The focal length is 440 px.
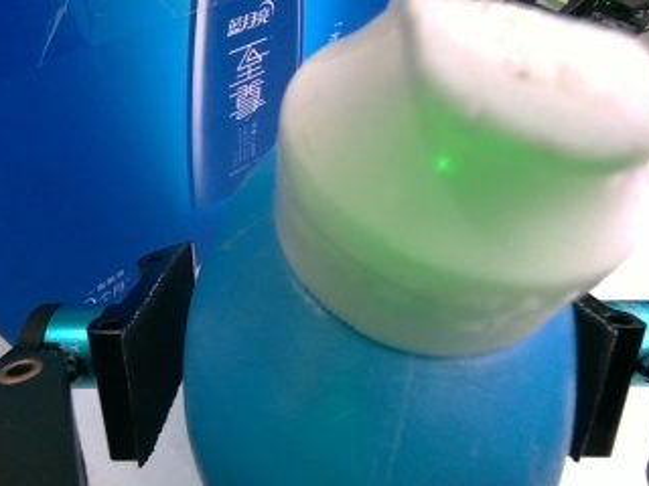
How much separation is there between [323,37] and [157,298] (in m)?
0.15

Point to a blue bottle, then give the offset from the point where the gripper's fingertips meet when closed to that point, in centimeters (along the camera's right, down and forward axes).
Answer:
[351,403], offset (0.3, 1.4, -5.6)

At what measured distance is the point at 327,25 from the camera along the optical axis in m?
0.19

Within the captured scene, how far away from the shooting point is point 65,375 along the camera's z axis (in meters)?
0.06

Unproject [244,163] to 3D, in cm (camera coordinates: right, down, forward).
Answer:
(-3.8, -3.8, 20.7)

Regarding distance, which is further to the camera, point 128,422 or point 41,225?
point 41,225

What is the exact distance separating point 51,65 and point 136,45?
0.03 meters

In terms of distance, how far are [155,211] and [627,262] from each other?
0.934ft

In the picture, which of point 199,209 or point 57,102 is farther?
point 199,209

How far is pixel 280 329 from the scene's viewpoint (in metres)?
0.06

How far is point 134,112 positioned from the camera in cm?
14.0

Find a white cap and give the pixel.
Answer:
(473, 183)

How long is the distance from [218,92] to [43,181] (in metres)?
0.07

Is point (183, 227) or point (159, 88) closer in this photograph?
point (159, 88)

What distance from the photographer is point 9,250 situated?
0.14 meters

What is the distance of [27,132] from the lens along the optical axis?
116 mm

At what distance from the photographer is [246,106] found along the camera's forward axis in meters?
0.18

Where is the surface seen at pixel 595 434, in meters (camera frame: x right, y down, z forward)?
(0.047, 0.033, 0.079)

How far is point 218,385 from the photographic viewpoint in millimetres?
60
